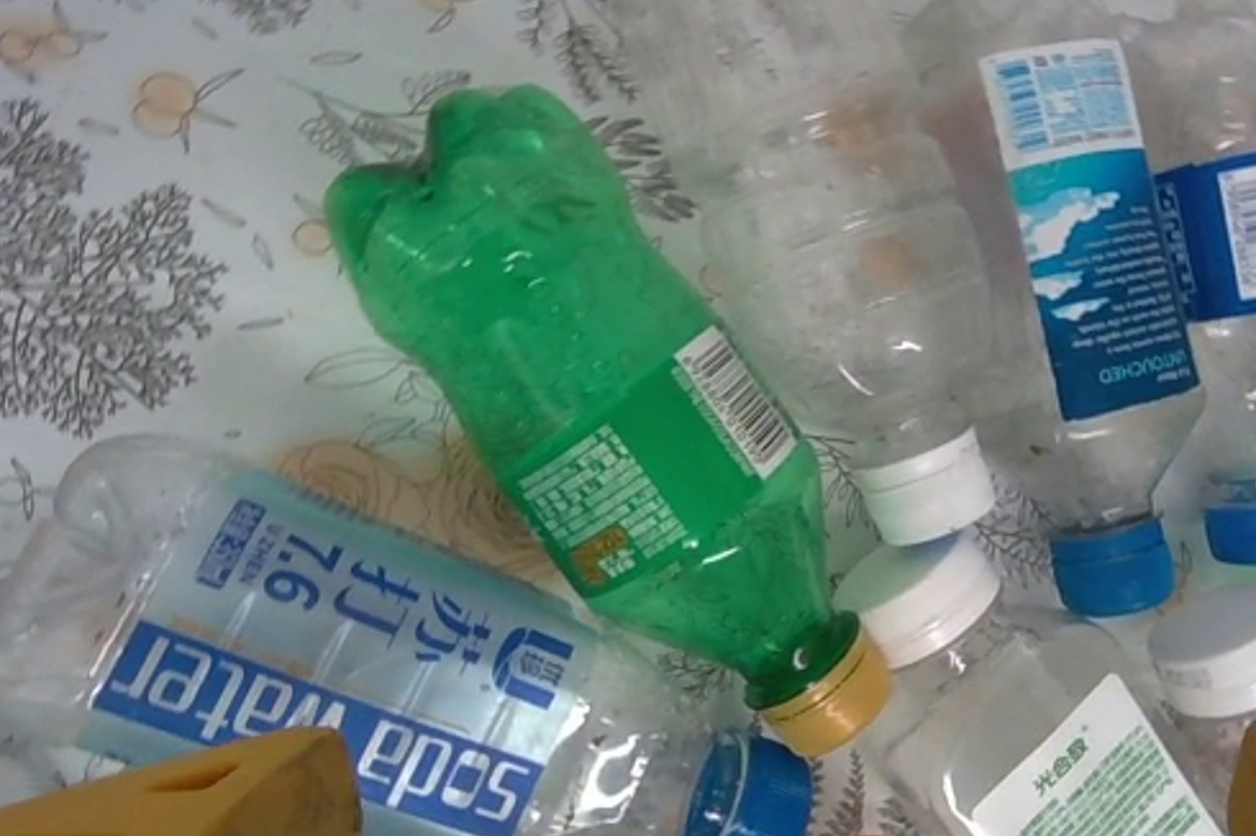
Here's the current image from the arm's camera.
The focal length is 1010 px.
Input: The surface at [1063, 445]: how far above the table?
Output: It's 1.9 inches up.
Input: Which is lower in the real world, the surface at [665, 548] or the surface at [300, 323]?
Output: The surface at [300, 323] is lower.
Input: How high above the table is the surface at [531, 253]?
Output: It's 2.1 inches up.
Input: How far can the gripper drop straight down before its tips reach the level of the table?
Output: I'd estimate 6.6 inches.
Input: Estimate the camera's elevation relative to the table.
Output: It's 10.1 inches up.
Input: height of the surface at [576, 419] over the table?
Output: Its height is 2.3 inches.
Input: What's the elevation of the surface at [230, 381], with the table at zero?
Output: It's 0.0 inches up.
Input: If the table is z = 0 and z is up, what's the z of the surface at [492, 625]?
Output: Its height is 2.2 inches.
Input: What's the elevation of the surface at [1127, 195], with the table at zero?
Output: It's 2.3 inches up.
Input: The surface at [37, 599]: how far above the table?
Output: It's 2.2 inches up.
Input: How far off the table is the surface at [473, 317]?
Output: Its height is 2.0 inches.
